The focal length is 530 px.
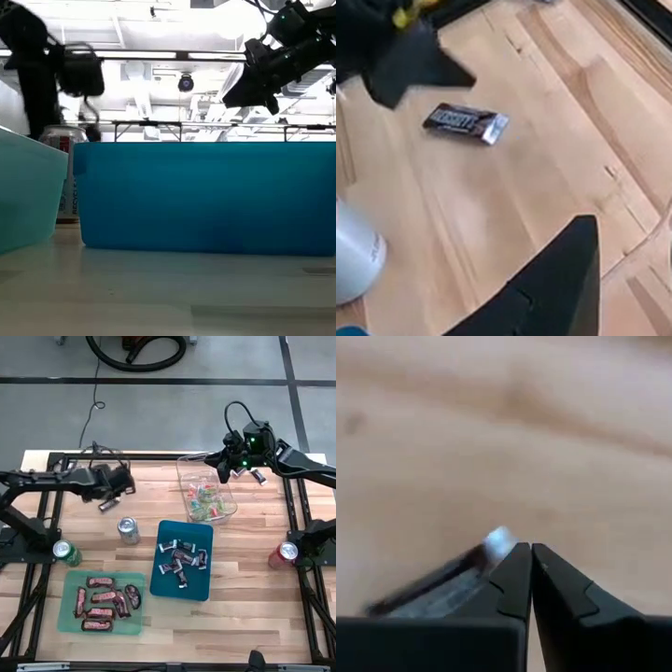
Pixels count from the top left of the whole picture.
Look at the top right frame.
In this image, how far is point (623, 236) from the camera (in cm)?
36.4

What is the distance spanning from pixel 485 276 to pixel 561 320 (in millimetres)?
335

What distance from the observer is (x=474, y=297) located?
1.267ft

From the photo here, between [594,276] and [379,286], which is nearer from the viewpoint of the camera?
[594,276]

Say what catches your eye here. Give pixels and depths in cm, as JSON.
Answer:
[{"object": "dark wrapped candy", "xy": [464, 123], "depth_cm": 49.8}]

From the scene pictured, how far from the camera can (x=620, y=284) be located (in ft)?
1.125

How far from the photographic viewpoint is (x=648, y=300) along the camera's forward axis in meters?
0.328

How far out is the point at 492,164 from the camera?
1.512ft

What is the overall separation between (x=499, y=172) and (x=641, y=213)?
133 mm

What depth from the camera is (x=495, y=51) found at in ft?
1.837

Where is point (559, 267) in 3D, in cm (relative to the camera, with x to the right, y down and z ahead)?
(0.9, 1.5, 8.0)

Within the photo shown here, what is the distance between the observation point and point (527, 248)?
392 mm

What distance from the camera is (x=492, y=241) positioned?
0.410 m

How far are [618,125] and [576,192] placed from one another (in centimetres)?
6.9

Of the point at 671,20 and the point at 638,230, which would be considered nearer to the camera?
the point at 638,230

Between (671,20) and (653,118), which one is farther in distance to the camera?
(671,20)

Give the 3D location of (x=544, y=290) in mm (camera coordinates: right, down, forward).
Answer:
(6, 17, 72)

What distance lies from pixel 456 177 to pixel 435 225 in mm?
47
